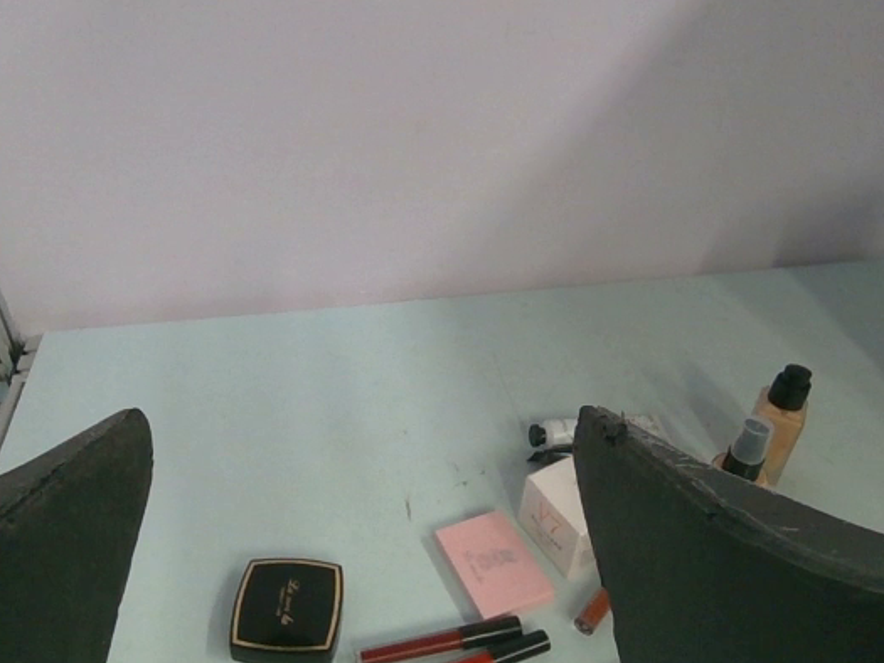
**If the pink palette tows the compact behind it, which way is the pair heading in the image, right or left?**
Right

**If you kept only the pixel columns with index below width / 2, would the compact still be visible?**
Yes

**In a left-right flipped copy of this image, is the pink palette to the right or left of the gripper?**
Left

